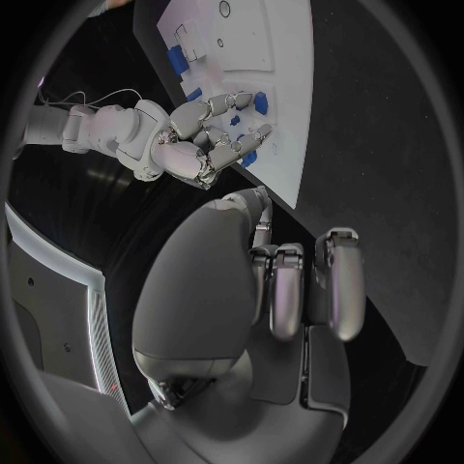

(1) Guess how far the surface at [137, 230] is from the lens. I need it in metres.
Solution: 1.050
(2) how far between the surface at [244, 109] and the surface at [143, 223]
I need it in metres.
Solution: 1.199
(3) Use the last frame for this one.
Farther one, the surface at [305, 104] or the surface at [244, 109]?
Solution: surface at [244, 109]
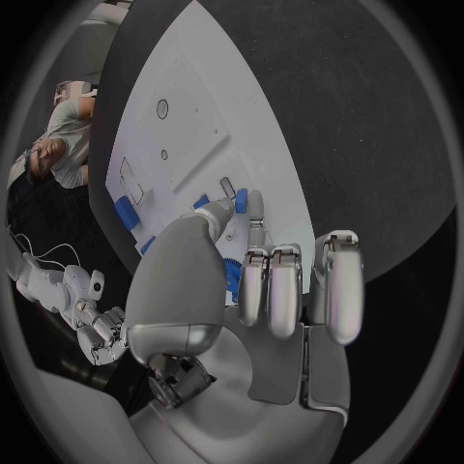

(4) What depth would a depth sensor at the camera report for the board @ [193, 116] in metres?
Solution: 0.123
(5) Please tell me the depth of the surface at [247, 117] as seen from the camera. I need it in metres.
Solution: 0.116
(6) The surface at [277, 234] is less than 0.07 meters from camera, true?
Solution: No
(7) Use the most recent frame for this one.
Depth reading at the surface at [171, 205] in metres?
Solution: 0.199
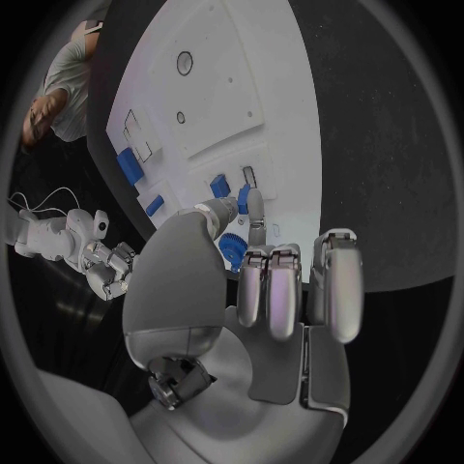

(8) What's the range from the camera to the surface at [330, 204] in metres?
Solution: 0.126
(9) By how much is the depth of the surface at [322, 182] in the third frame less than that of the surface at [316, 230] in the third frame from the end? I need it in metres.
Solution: 0.148
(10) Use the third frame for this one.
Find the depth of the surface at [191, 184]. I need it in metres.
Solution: 0.183
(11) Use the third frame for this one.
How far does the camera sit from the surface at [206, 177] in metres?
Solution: 0.162
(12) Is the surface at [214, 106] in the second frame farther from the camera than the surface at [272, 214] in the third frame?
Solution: No
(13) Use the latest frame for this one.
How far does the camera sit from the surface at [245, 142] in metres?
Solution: 0.123
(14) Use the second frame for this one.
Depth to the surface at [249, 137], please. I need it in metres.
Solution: 0.125
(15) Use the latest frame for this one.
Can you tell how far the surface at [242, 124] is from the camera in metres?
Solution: 0.107
